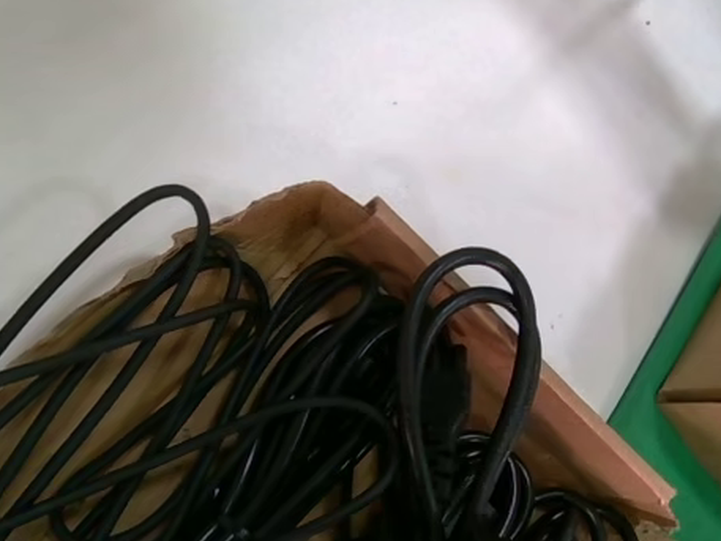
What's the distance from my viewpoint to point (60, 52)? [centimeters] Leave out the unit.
24.5
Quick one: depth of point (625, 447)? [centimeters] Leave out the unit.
23.6
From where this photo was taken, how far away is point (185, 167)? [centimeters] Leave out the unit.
25.4
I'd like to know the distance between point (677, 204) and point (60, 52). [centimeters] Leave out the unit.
33.3
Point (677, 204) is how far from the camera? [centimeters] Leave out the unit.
36.9
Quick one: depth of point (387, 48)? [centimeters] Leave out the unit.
30.9
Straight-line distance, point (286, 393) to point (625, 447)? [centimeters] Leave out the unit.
13.6
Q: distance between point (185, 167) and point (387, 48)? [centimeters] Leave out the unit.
12.0
